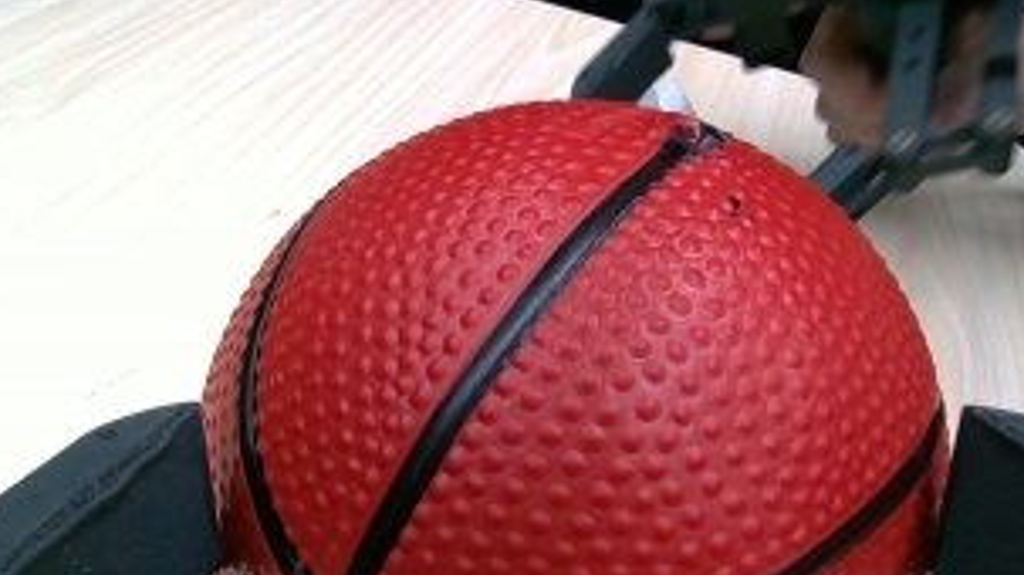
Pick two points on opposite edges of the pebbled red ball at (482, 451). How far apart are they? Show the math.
Physical size ≈ 8.8 cm
Edges: (207, 451), (944, 451)
Size in pixels = 944 − 207 = 737 px
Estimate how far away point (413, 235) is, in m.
0.08
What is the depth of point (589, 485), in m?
0.07
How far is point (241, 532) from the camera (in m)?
0.08
